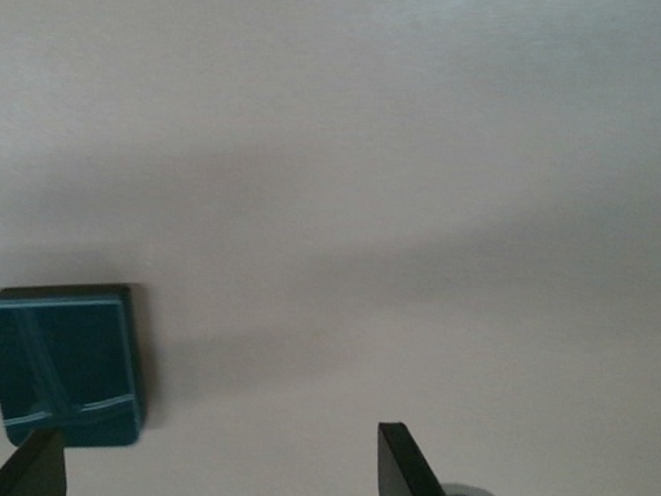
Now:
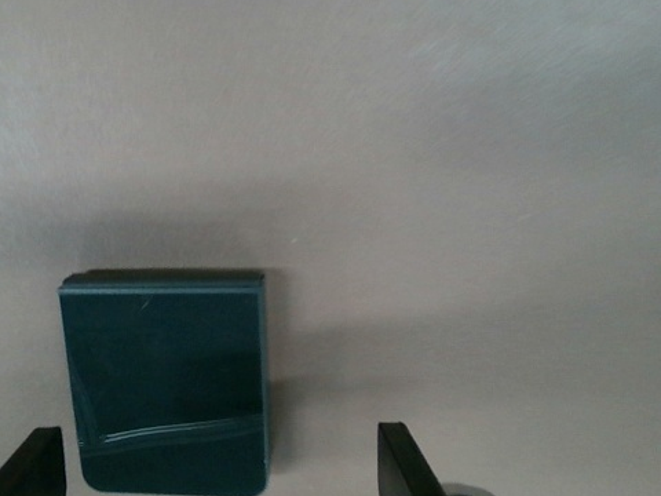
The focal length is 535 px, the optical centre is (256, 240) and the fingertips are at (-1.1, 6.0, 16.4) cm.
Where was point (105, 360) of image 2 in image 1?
[16, 355]
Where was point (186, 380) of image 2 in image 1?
[75, 370]
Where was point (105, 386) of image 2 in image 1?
[19, 375]
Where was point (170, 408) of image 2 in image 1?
[66, 390]
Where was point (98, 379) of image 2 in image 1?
[14, 370]
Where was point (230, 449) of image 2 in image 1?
[110, 418]
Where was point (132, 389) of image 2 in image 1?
[38, 376]
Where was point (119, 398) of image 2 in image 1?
[29, 383]
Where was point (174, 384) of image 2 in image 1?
[67, 372]
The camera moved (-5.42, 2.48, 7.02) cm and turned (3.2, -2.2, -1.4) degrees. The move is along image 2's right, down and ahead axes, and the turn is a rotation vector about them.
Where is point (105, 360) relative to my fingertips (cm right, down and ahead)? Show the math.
In image 1: (16, 355)
Lens distortion: small
With the camera's turn undone = (16, 355) rotated by (-3.2, 2.2, 1.4) degrees = (34, 379)
Parallax in x = 34 - 105 = -71 px
Pixels from centre = 34 - 256 = -222 px
Depth = (focal length * move right - pixels from centre * move ahead) / parallax = (535 * (-5.42) - (-222) * 7.02) / (-71) = (-2899.7 - (-1558.44)) / (-71) = -1341.26 / (-71) = 18.9 cm
Right of the camera = (x - centre x) * depth / focal length = (105 - 256) * 18.9 / 535 = -5.3 cm
Down from the camera = (y - centre y) * depth / focal length = (360 - 240) * 18.9 / 535 = 4.2 cm
From the fingertips = (right, down, depth) - fingertips = (-5.3, 4.2, 18.9) - (-1.1, 6.0, 16.4) = (-4.2, -1.8, 2.5) cm
If I closed now, would that point be between the fingertips? no
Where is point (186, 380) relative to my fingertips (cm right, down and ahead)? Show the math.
In image 1: (75, 370)
Lens distortion: small
With the camera's turn undone = (75, 370) rotated by (-3.2, 2.2, 1.4) degrees = (92, 396)
Parallax in x = 92 - 186 = -94 px
Pixels from centre = 92 - 256 = -164 px
Depth = (focal length * move right - pixels from centre * move ahead) / parallax = (535 * (-5.42) - (-164) * 7.02) / (-94) = (-2899.7 - (-1151.28)) / (-94) = -1748.42 / (-94) = 18.6 cm
Right of the camera = (x - centre x) * depth / focal length = (186 - 256) * 18.6 / 535 = -2.4 cm
Down from the camera = (y - centre y) * depth / focal length = (380 - 240) * 18.6 / 535 = 4.9 cm
From the fingertips = (right, down, depth) - fingertips = (-2.4, 4.9, 18.6) - (-1.1, 6.0, 16.4) = (-1.3, -1.1, 2.2) cm
If I closed now, would that point be between the fingertips? no
